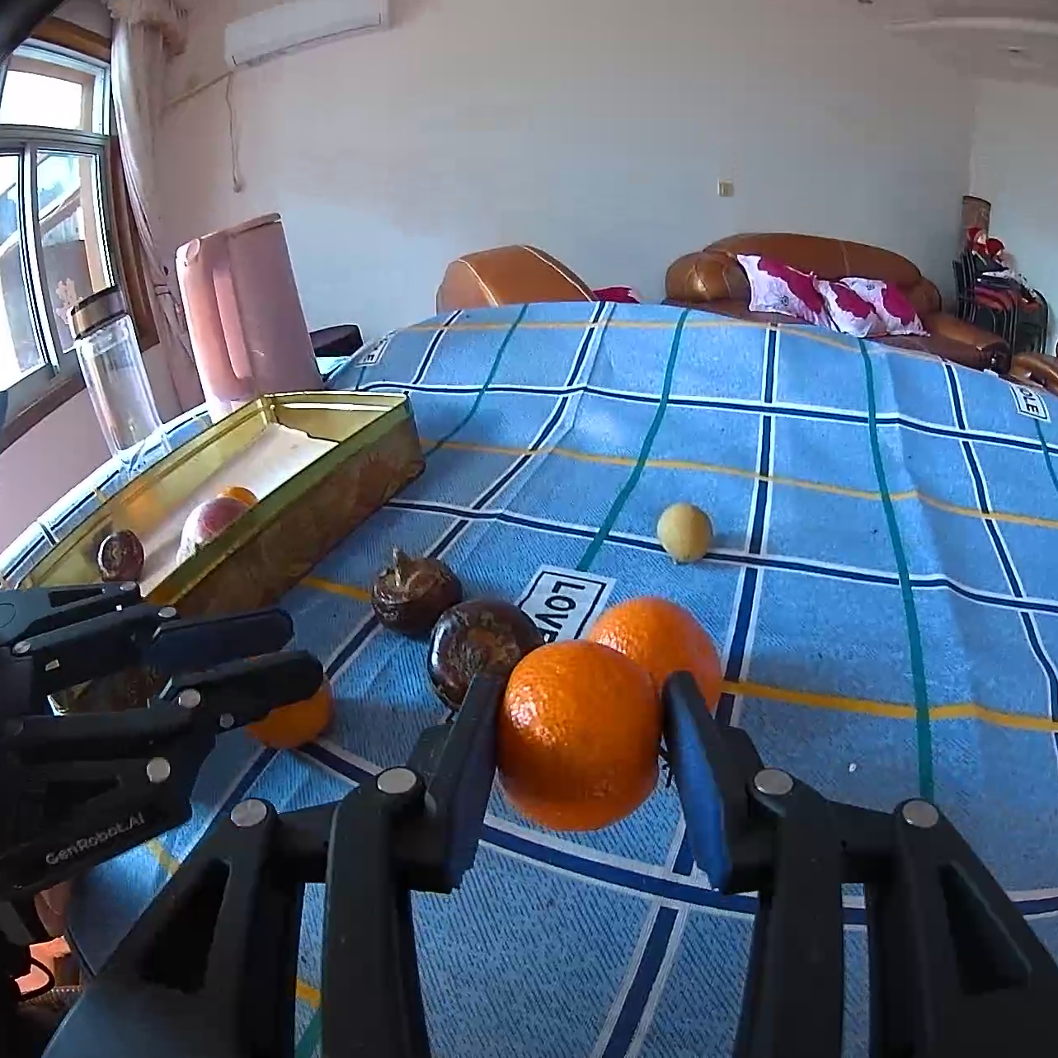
Told to pick the object farther right in the photo, which should the robot choose: the brown shrivelled fruit at (480, 635) or the small yellow fruit at (681, 527)?
A. the brown shrivelled fruit B. the small yellow fruit
B

If the arm swaps the places of the small yellow fruit at (681, 527) and the brown shrivelled fruit at (480, 635), which way does the brown shrivelled fruit at (480, 635) travel in the image, left or right?
A. left B. right
B

